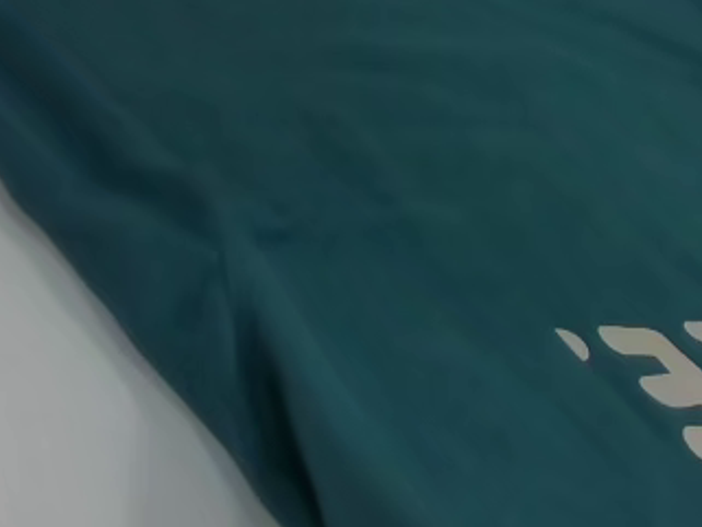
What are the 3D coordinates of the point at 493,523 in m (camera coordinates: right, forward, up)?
(0.031, 0.291, -0.057)

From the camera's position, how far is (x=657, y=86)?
59.0 cm

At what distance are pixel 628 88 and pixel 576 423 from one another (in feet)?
0.885

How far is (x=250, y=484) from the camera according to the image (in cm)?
27.8

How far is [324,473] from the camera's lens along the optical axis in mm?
281

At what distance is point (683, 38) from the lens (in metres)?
0.664

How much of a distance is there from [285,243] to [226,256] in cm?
2.3

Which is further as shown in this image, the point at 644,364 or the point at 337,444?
the point at 644,364

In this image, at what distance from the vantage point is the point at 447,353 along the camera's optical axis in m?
0.343

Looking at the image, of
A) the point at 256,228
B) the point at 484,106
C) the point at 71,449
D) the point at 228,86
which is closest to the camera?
the point at 71,449

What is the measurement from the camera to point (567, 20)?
619 mm

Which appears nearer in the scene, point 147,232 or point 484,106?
point 147,232

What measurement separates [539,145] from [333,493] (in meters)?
0.237

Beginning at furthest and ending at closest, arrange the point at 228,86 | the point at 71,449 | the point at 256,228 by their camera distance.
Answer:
the point at 228,86 → the point at 256,228 → the point at 71,449

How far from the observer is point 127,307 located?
308mm

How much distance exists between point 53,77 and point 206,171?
5.3 cm

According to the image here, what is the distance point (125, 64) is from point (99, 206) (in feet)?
0.284

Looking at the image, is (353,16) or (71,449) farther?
(353,16)

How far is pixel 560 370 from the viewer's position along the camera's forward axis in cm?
35.7

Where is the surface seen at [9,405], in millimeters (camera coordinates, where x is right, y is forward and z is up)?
(-68, 271, -28)

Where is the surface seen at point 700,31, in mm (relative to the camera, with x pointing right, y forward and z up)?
(181, 685, 120)

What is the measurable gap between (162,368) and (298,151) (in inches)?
4.98

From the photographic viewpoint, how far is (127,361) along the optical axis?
0.971 feet
